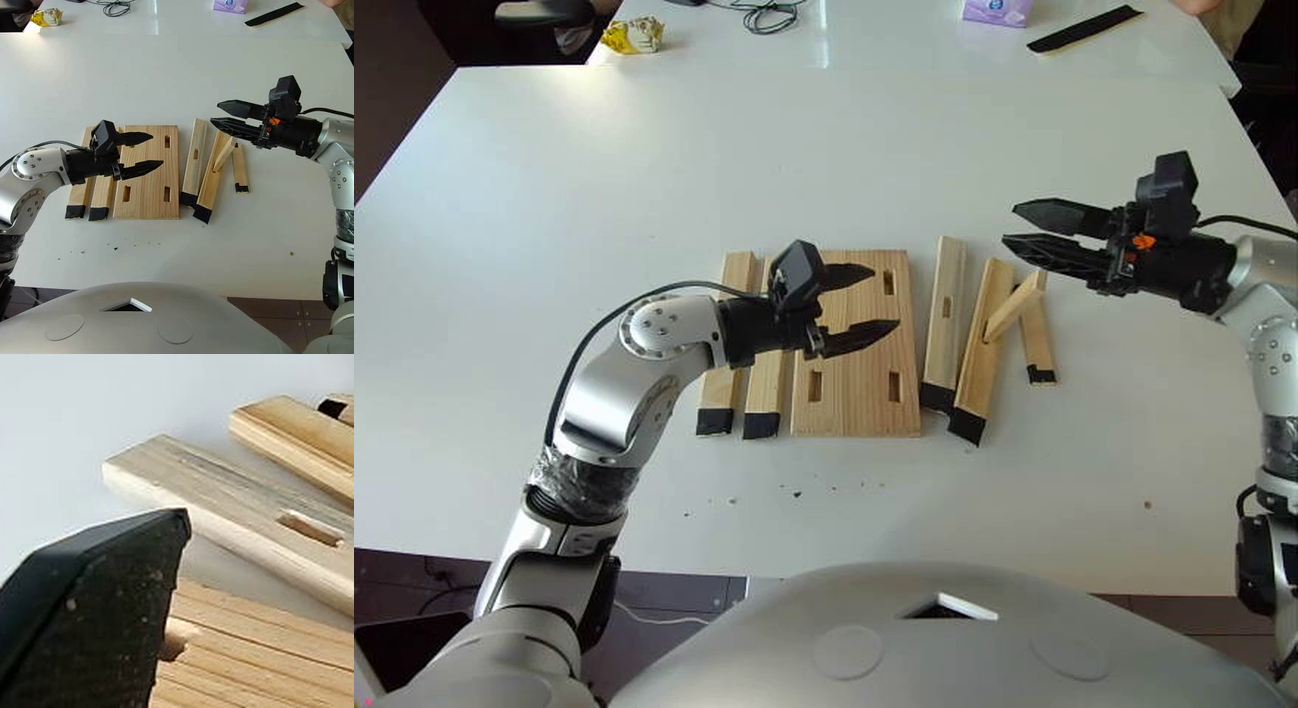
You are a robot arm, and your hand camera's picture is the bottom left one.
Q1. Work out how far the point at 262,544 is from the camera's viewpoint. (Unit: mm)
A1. About 220 mm

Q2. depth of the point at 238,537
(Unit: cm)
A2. About 22.8 cm

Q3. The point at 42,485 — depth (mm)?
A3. About 308 mm

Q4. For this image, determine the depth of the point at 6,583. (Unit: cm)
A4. About 7.6 cm

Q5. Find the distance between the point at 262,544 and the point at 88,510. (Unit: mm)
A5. About 101 mm

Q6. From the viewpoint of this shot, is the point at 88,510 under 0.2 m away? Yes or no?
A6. No

